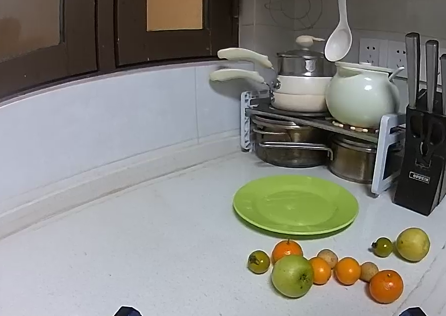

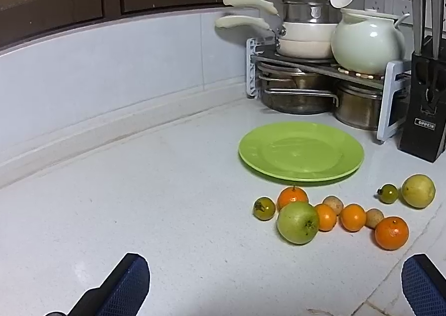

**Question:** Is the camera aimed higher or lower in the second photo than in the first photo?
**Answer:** lower

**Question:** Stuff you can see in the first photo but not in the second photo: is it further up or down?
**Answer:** up

